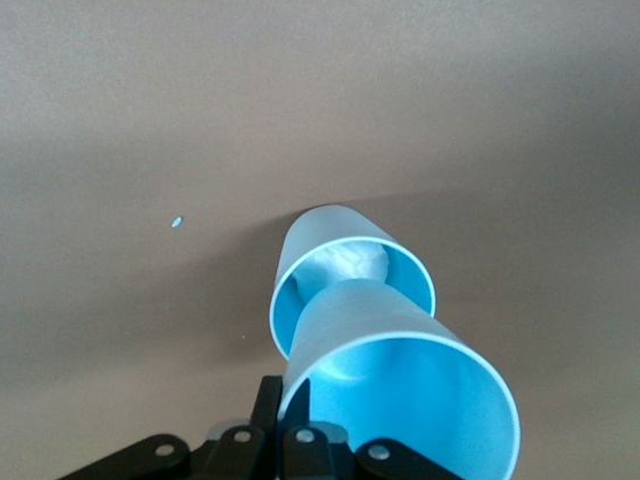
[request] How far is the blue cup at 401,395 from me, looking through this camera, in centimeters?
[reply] Close to 19.5 centimeters.
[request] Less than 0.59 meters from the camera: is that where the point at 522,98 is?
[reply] Yes.
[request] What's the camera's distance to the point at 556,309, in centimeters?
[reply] It's 31.1 centimeters away.
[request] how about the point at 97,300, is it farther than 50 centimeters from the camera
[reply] No.
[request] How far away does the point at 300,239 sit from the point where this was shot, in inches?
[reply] 8.6 inches from the camera.
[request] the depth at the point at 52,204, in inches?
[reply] Roughly 9.7 inches from the viewpoint.
